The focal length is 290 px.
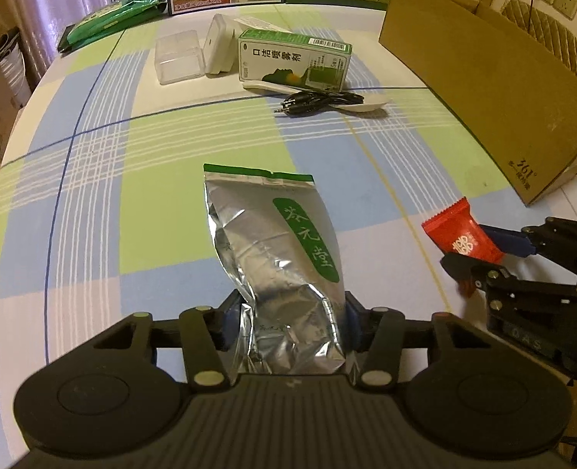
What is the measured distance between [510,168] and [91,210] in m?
0.414

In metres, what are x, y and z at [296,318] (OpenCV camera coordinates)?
(0.004, 0.037, 0.122)

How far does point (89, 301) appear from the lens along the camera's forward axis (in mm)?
162

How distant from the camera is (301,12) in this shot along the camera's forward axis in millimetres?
408

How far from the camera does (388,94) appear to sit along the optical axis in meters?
0.299

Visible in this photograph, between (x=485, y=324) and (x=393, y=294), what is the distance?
0.274ft

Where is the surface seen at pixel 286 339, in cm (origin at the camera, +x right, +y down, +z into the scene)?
(-0.1, 4.6, 12.0)

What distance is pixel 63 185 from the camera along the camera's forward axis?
0.204m

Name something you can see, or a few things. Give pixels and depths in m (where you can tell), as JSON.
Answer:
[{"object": "black audio cable", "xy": [318, 102]}, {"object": "clear plastic case", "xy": [178, 58]}, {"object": "green spray box", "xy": [293, 60], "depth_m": 0.249}, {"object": "silver foil pouch", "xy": [272, 250], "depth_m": 0.134}, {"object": "white box", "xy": [218, 45], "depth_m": 0.248}]

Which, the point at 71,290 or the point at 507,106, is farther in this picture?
the point at 507,106

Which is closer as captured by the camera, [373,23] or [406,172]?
[406,172]

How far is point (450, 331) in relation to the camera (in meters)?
0.081

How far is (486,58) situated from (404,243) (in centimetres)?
23.4

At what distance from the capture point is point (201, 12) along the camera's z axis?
0.393 m

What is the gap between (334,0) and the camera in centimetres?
43.6

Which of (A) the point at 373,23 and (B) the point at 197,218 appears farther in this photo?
(A) the point at 373,23

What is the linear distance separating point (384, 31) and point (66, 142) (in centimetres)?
46.0

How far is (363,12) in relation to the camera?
0.445 meters
